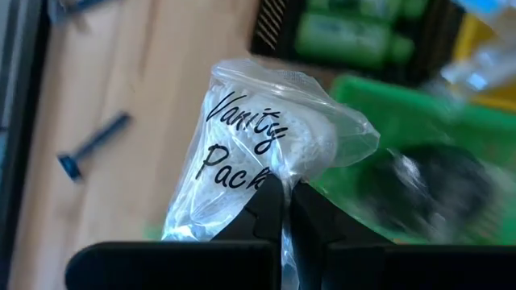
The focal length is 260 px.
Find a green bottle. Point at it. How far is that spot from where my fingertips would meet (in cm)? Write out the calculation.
Where the fingertips would meet: at (283, 192), depth ~ 11.0 cm
Green bottle: at (353, 40), depth ~ 22.7 cm
Forward = object depth - fingertip depth = 22.7 - 11.0 = 11.7 cm
Right of the fingertips ~ 7.2 cm
Down from the fingertips ~ -11.2 cm
Distance = sqrt(forward**2 + right**2 + down**2) = sqrt(11.7**2 + 7.2**2 + (-11.2)**2) = 17.7 cm
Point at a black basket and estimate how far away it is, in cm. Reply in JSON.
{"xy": [432, 31], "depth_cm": 21.8}
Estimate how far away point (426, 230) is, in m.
0.20
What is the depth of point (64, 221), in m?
0.34
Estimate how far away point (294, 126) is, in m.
0.10
